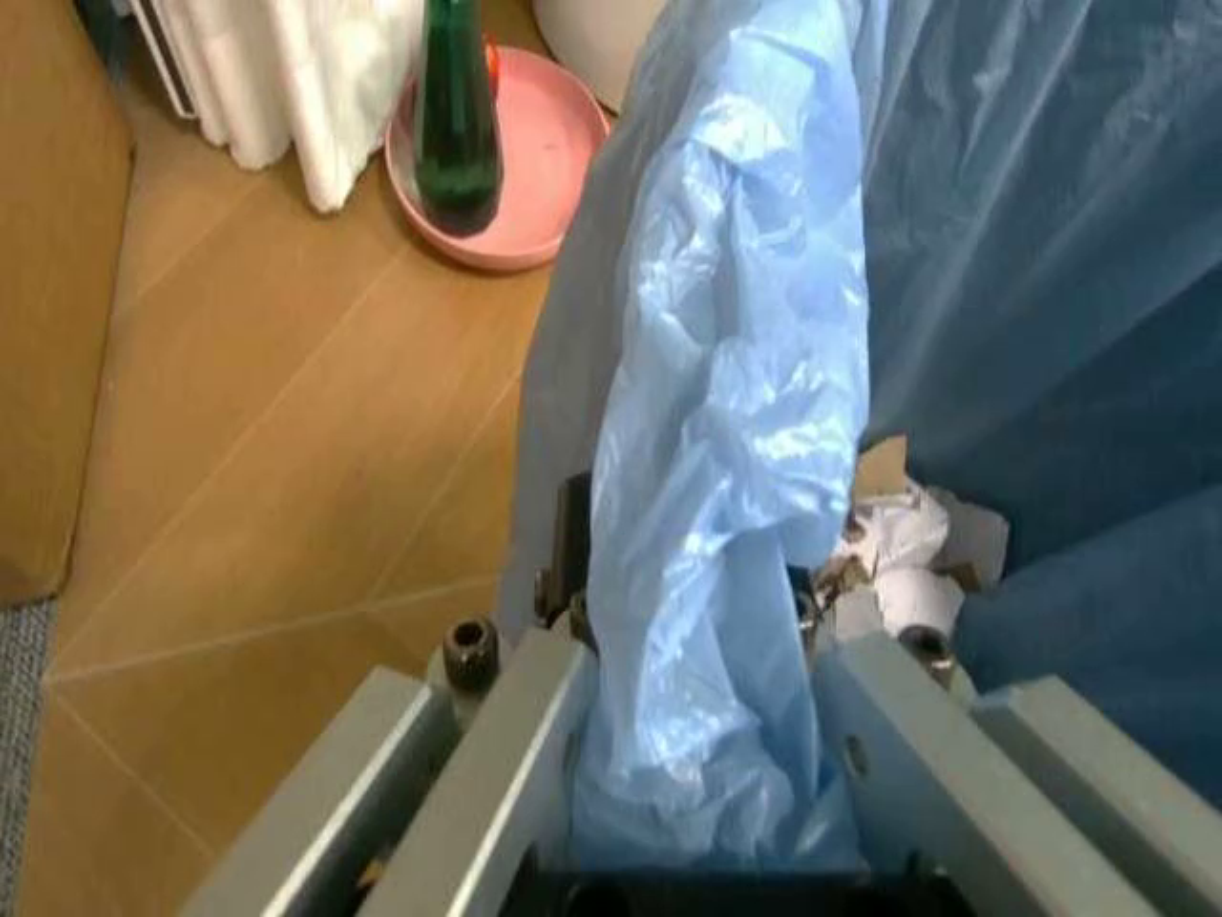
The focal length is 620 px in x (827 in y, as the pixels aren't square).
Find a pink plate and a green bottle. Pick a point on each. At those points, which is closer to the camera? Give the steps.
Pink plate: pixel (554, 125), depth ~ 62.3 cm
Green bottle: pixel (455, 138), depth ~ 50.6 cm
Compare the depths: 50.6 < 62.3
Closer: green bottle
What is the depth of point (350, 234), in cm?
55.4
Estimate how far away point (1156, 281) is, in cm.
16.3
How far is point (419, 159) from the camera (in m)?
0.525
